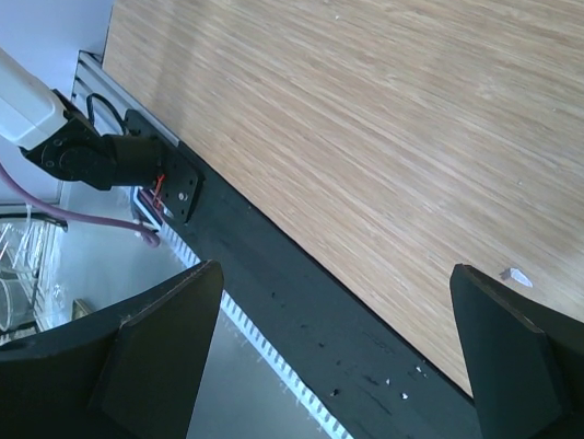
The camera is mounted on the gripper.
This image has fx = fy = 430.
forward reach from fingertips to the black strip @ 417,424 (cm): 0.6
lateral correction for the black strip @ 417,424 (cm): right: 6.1
